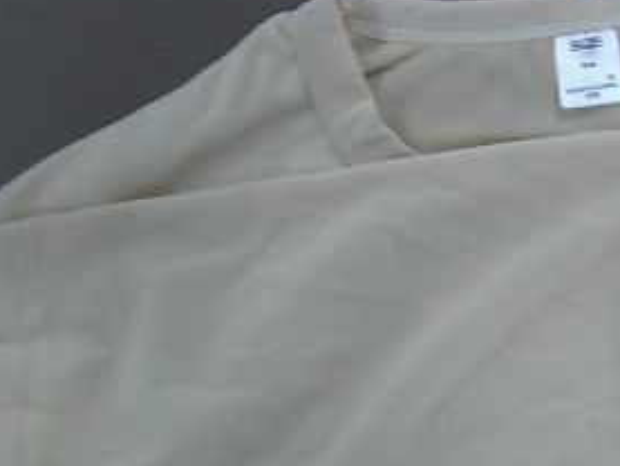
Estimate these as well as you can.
Checking: how far is the spot at (352, 70) from the spot at (70, 393)? Answer in m.
0.136 m
How far is the spot at (242, 390) from me, looking through this camera? Answer in m.
0.329 m
Please estimate how far the spot at (359, 204) lies from the spot at (68, 310). Answer in m.
0.100 m
Distance of the spot at (99, 227) relative to the spot at (242, 390)? Answer in m.
0.074 m
Find the depth of the spot at (359, 204). Answer in m.
0.334 m
